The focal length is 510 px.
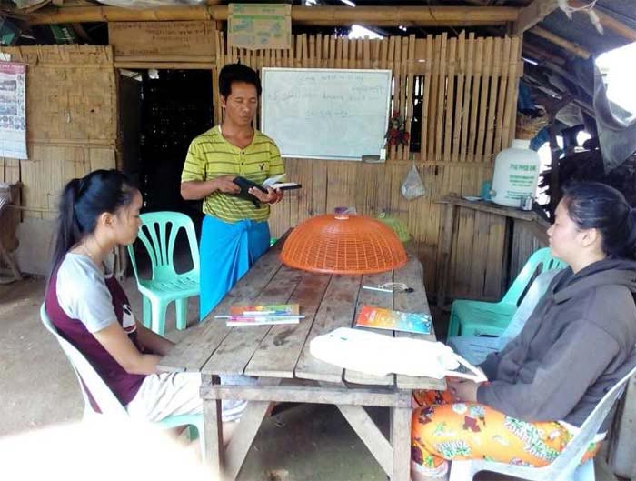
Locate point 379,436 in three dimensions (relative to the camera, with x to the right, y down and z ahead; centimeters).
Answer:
(19, 62, 162)

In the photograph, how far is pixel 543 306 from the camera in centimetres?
169

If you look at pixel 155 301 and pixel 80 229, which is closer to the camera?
pixel 80 229

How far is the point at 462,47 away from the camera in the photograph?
386 centimetres

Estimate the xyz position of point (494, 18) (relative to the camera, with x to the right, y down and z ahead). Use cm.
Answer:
(128, -161, 373)

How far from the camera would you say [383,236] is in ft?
8.09

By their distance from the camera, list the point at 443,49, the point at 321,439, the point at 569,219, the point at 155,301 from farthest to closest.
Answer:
the point at 443,49 → the point at 155,301 → the point at 321,439 → the point at 569,219

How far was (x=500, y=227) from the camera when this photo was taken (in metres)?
4.06

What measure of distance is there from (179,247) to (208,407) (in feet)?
16.1

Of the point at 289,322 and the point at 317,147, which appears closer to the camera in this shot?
the point at 289,322

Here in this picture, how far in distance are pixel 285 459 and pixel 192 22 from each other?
11.1 feet

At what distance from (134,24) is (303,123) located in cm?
160

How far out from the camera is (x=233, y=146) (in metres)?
2.62

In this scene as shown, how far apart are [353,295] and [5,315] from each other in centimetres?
310

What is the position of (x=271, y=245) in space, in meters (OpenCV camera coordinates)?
(-0.28, 0.03, 3.03)

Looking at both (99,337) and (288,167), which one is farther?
(288,167)

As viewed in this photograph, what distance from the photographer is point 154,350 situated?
207 cm

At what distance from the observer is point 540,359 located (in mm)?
1554

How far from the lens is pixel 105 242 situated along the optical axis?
69.4 inches

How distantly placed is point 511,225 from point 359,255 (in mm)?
2152

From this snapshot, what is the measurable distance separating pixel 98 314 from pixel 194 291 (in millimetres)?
1689

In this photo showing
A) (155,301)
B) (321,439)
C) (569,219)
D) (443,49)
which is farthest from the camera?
(443,49)

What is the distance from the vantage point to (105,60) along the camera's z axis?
427cm
